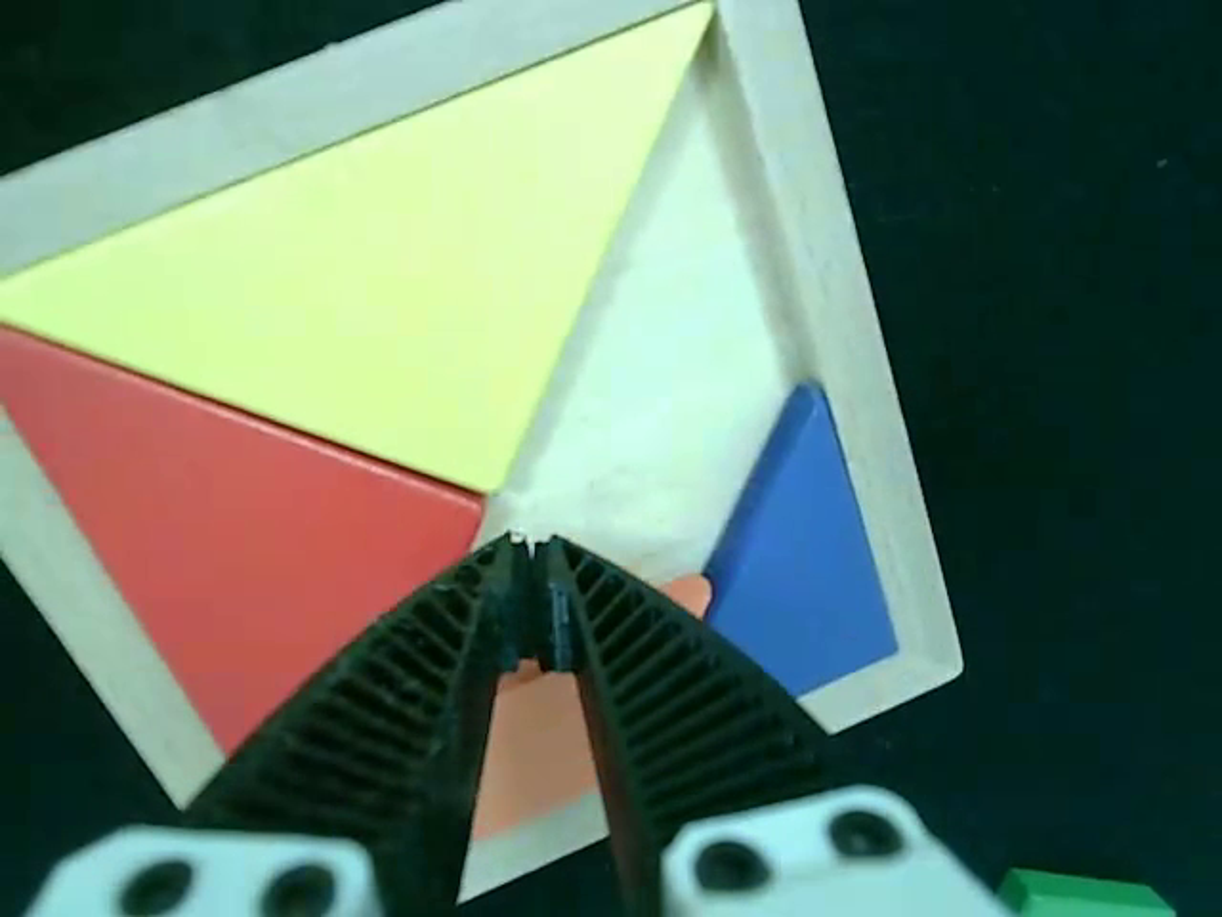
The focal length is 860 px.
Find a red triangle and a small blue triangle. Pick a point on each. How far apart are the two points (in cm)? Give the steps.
Red triangle: pixel (210, 554), depth ≈ 12.7 cm
Small blue triangle: pixel (793, 554), depth ≈ 14.4 cm
Offset in the image plane ≈ 8.9 cm
Depth offset = 14.4 - 12.7 = 1.7 cm
Straight-line distance = sqrt(offset in the image plane^2 + depth offset^2) = sqrt(8.9^2 + 1.7^2) = 9.1 cm
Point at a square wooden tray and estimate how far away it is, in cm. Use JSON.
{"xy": [852, 346], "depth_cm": 13.7}
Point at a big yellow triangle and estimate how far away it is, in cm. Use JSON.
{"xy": [380, 287], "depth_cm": 12.0}
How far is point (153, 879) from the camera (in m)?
0.07
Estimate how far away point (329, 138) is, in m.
0.12
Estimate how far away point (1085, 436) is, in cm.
15.2
